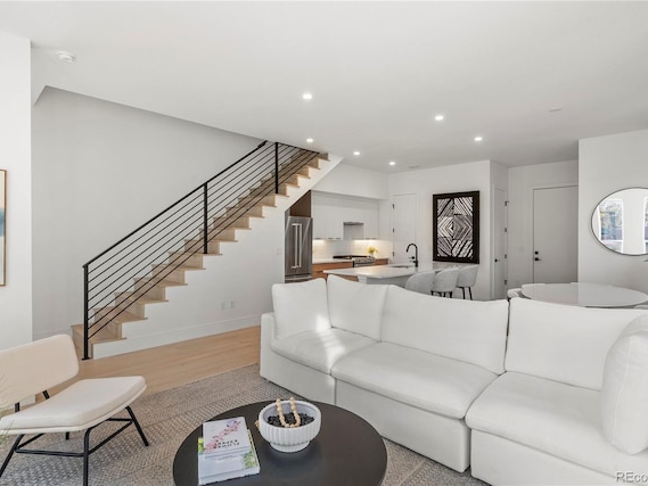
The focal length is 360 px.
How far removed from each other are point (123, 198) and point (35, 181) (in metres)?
0.97

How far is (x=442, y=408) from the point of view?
6.55 ft

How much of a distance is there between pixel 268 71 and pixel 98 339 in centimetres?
351

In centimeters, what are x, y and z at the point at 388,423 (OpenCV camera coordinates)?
(41, 115, 229)

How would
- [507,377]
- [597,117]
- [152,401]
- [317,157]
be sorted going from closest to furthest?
1. [507,377]
2. [152,401]
3. [597,117]
4. [317,157]

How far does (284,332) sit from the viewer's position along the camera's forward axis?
3.18m

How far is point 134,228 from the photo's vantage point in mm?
5153

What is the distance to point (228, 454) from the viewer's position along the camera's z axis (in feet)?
4.91

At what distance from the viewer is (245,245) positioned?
545 cm

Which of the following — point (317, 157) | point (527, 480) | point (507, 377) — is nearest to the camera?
point (527, 480)

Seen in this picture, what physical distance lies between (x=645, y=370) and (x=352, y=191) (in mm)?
6364

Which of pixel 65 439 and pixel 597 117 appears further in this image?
pixel 597 117

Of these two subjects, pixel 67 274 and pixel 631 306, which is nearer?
pixel 631 306

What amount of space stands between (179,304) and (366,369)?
3160 millimetres

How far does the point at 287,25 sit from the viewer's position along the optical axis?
2.52m

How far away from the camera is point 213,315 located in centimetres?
508

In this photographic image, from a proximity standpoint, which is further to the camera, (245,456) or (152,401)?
(152,401)

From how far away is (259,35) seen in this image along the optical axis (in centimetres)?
266

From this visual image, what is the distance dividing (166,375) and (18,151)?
89.5 inches

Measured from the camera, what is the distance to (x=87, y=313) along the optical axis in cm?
398

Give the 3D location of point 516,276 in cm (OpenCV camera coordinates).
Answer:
(399, 68, 746)

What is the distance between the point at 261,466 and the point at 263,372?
74.9 inches

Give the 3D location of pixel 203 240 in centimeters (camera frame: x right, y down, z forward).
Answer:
(-180, -3, 539)
